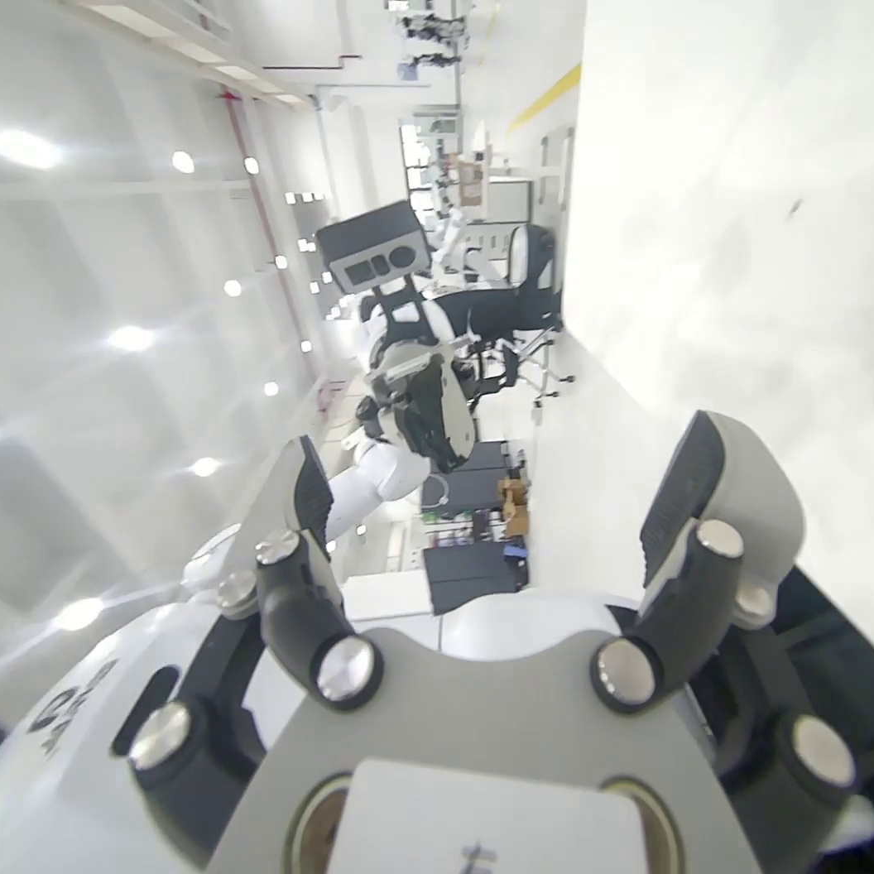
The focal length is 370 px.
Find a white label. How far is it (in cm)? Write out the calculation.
Pixel: (406, 818)
Edges: (343, 816), (639, 816)
Apparent span = 639 − 343 = 296 px
Actual span ≈ 3.7 cm
Distance from the camera = focal length × actual span ÷ apparent span = 370 × 3.7 ÷ 296 = 4.6 cm
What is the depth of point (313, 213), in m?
6.34
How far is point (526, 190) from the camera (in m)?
3.31
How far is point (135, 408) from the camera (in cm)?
402.6
